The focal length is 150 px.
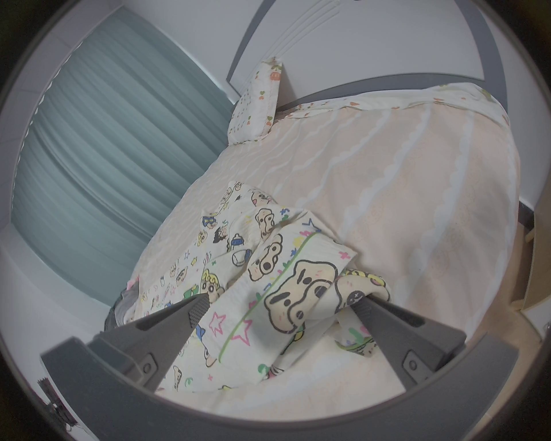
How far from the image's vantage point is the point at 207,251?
0.275 m

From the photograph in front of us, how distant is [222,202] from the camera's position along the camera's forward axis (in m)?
0.384

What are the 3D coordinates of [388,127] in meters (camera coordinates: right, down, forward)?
(0.192, -0.157, 0.186)

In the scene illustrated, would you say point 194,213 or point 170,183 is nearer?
point 194,213

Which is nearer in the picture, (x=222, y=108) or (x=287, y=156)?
(x=287, y=156)

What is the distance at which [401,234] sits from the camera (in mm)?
108

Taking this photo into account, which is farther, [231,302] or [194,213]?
[194,213]

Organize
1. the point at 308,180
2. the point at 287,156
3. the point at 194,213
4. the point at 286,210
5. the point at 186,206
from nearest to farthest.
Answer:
the point at 286,210
the point at 308,180
the point at 287,156
the point at 194,213
the point at 186,206

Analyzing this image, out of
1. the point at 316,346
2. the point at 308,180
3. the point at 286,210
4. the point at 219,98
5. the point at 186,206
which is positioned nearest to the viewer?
the point at 316,346

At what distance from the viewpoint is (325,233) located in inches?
5.76

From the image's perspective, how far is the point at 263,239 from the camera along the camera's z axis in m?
0.199

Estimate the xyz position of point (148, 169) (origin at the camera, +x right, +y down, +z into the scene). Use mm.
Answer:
(-1251, -507, 1137)

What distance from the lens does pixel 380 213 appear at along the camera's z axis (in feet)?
0.425

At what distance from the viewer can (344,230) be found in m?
0.141

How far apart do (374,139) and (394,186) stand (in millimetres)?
110

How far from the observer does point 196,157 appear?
4.371 feet

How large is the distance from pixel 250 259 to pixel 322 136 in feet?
0.929

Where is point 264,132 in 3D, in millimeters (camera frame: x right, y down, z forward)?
(-46, -383, 584)

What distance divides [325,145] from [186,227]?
1.760ft

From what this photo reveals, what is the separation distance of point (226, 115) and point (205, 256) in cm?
158.8

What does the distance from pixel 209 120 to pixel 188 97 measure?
0.327 metres

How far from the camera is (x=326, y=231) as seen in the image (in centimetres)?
14.6

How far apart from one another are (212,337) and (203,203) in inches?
20.55
